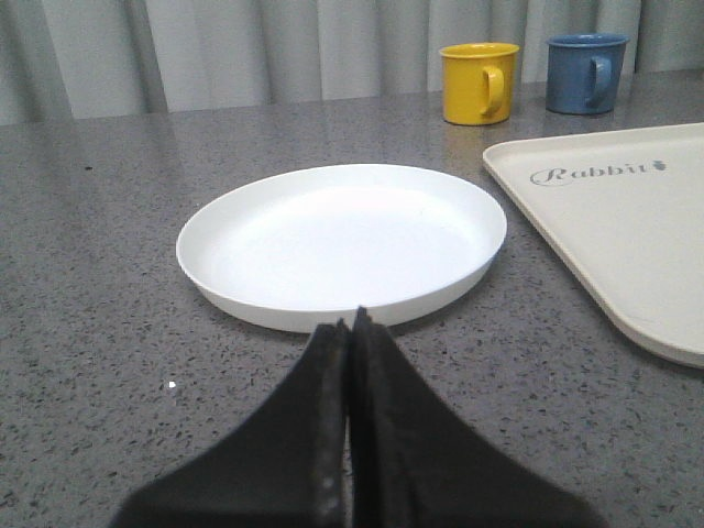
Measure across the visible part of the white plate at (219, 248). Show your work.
Actual size: about 17.1 cm
Opposite edges: (179, 262), (506, 232)
Apparent size = sqrt((506 - 179)^2 + (262 - 232)^2) = 328 px
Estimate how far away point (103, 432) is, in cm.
20.5
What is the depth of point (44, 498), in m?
0.18
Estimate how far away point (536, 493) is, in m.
0.06
